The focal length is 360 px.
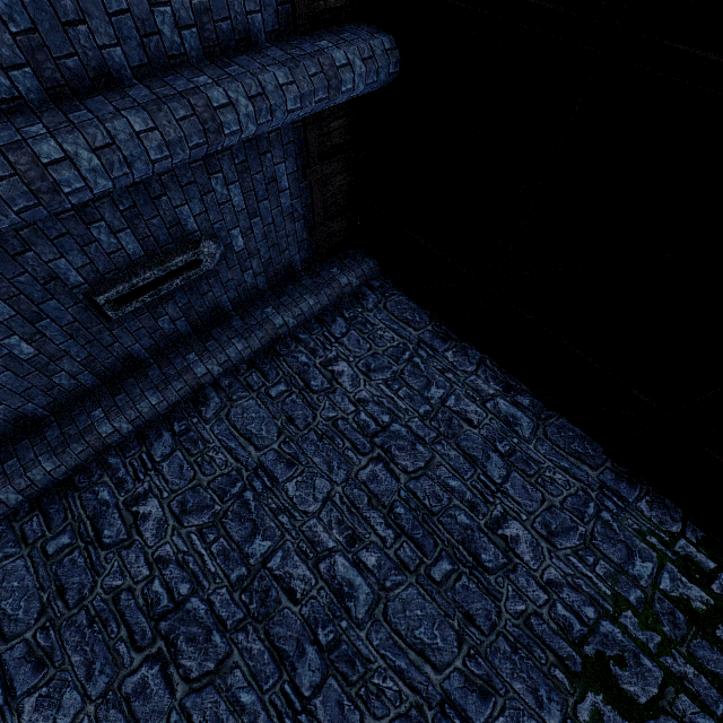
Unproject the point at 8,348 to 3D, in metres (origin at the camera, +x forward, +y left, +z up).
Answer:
(4.27, 4.17, 0.15)

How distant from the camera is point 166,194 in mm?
4355

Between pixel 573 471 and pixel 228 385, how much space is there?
18.1 ft

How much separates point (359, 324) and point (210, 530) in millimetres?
4015

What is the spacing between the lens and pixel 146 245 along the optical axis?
4.59 m

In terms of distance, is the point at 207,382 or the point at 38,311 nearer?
the point at 38,311

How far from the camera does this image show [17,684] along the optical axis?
3.97 meters

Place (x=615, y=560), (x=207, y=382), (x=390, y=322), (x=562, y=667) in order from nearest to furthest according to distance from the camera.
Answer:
(x=562, y=667) → (x=615, y=560) → (x=207, y=382) → (x=390, y=322)

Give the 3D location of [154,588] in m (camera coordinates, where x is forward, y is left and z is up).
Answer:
(4.47, 2.56, -2.80)

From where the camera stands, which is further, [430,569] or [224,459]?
[224,459]

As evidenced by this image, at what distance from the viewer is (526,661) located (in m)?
4.19

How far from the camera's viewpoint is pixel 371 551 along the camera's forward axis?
15.6 feet

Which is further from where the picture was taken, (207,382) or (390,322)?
(390,322)

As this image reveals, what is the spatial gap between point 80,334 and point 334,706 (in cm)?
541

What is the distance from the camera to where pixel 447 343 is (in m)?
6.54

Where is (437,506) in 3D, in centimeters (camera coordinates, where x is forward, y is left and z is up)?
(506, -107, -203)

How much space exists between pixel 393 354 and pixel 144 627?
5.00 m

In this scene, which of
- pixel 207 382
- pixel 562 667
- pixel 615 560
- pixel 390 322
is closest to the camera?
pixel 562 667

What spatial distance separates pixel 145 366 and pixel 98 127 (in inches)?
143

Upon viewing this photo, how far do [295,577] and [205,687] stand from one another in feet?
4.50

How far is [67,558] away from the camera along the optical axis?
4.61m

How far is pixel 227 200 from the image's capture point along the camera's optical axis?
494 cm

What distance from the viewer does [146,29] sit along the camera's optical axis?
3303 mm
